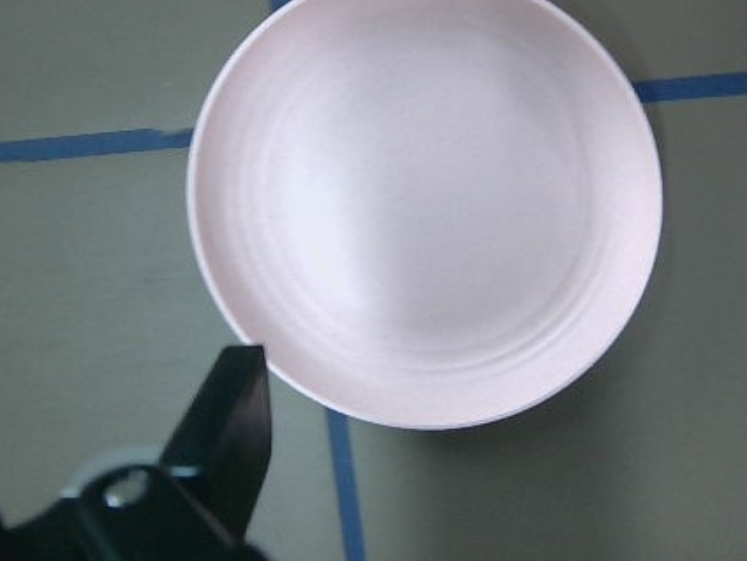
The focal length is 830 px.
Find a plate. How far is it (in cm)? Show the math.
Pixel: (423, 182)
Edge pixels: (262, 25), (587, 365)
Apparent span = √((587 − 262)² + (365 − 25)²) = 470 px
Actual span ≈ 19.8 cm
Distance from the camera = focal length × actual span ÷ apparent span = 830 × 19.8 ÷ 470 = 35.0 cm
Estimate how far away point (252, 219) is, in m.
0.36
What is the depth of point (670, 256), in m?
0.37
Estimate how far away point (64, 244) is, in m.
0.37
